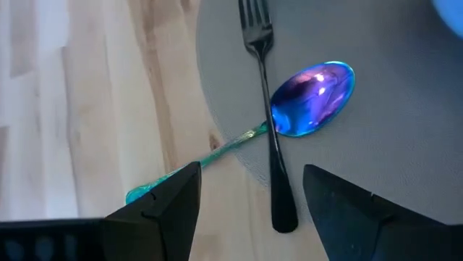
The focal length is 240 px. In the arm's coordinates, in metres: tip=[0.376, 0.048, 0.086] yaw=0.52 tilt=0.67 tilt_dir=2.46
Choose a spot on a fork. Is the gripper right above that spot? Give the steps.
Fork: at (273, 142)
Where the gripper would land: (274, 182)
Gap right in the image ≈ 0.001 m
Gap up in the image ≈ 0.030 m
Image right, in the arm's axes = (cos(yaw), sin(yaw)) = (cos(0.52), sin(0.52)) = (0.868, 0.497)
Image up, in the arm's axes = (-sin(yaw), cos(yaw)) = (-0.497, 0.868)
Move = gap right · image right + gap up · image up = 0.001 · (0.868, 0.497) + 0.030 · (-0.497, 0.868) = (-0.014, 0.027) m
Goal = tip + move = (0.376, 0.048) + (-0.014, 0.027) = (0.362, 0.075) m
Distance to move = √((-0.014)² + 0.027²) = 0.030 m
Lined up (within 0.02 m)? 0.030 ≥ 0.02, so no
